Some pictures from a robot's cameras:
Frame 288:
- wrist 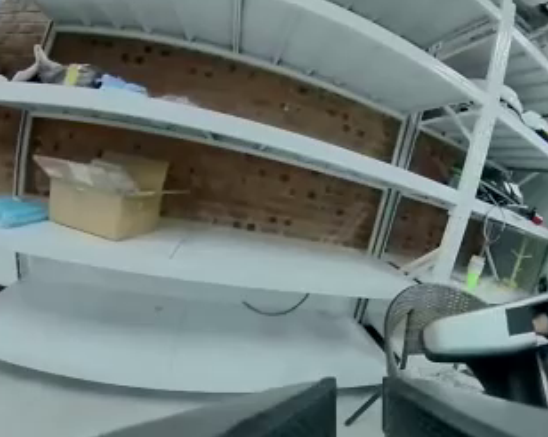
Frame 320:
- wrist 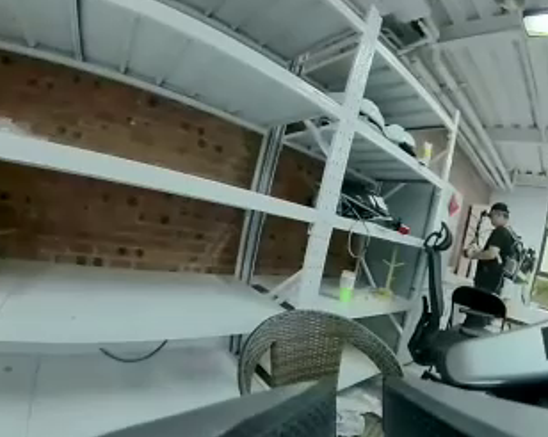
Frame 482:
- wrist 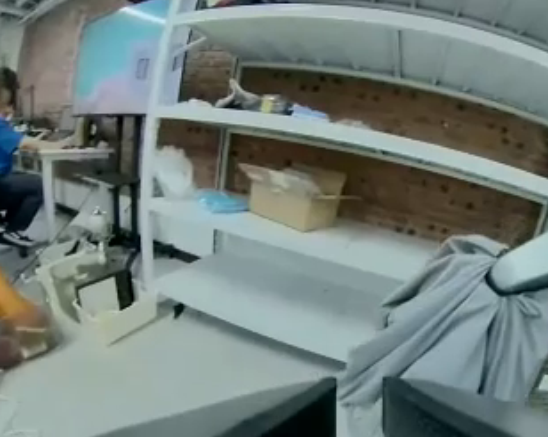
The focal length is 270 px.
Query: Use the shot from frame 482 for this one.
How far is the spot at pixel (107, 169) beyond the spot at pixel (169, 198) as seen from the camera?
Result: By about 69 cm.
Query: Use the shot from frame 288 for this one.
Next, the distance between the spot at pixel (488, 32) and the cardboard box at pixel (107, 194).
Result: Roughly 171 cm in a straight line.
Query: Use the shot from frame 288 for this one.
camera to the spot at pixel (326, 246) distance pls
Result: Roughly 143 cm.
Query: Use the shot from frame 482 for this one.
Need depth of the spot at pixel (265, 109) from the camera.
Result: Roughly 110 cm.
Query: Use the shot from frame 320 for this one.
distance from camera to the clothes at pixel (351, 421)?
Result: Its depth is about 64 cm.
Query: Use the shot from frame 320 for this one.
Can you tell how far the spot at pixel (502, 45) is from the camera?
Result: It's 155 cm away.
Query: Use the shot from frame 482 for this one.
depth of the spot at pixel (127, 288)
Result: Maybe 138 cm.
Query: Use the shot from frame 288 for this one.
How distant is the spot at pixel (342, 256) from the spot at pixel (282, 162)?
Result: The distance is about 58 cm.
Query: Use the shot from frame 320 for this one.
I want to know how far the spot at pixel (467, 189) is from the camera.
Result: 335 cm.
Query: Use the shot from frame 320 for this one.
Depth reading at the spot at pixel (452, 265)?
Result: The spot at pixel (452, 265) sits about 327 cm away.
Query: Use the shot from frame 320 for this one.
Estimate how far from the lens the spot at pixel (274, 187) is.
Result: It's roughly 165 cm from the lens.
